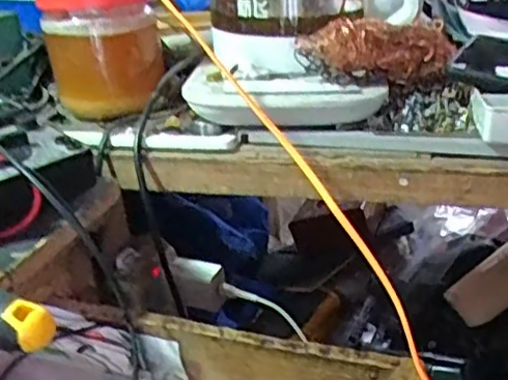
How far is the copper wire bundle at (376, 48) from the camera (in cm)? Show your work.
Opposite edges: (296, 50), (456, 52)
Actual size ≈ 13.0 cm
Size in pixels = √((456 − 296)² + (52 − 50)²) = 160 px
Focal length ≈ 650 px
Depth = focal length × actual size / size in pixels = 650 × 13.0 / 160 = 52.8 cm
